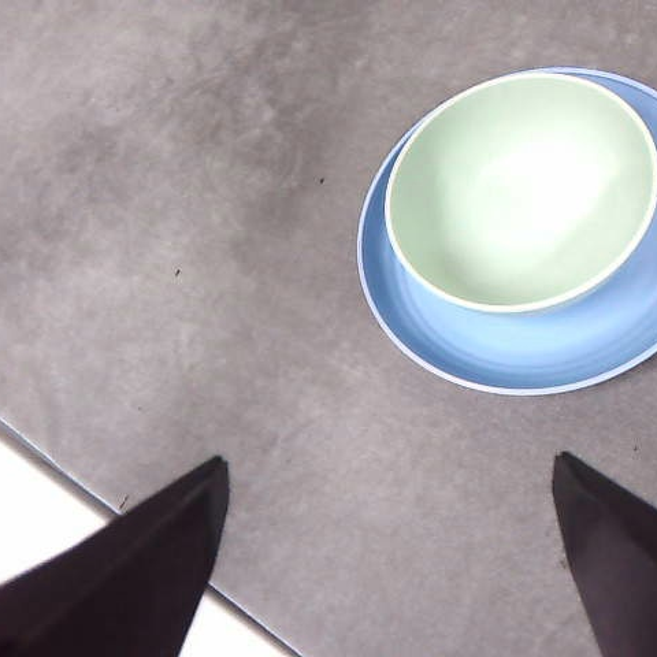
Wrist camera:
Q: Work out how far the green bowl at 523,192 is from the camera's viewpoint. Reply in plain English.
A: The photo places the green bowl at 523,192 at a depth of 38 cm.
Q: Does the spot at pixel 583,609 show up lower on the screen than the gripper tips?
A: Yes.
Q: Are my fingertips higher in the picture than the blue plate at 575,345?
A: No.
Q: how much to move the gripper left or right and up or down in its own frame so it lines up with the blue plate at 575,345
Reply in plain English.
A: The alignment correction needed for the blue plate at 575,345 in the gripper's own frame is 10 cm right and 6 cm down.
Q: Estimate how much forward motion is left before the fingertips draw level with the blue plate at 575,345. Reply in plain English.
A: Along where the gripper points, the separation between its tips and the blue plate at 575,345 is 20 cm.
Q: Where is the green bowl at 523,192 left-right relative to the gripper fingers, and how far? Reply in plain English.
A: The off-center distance of the green bowl at 523,192 from the gripper centerline is 8 cm right.
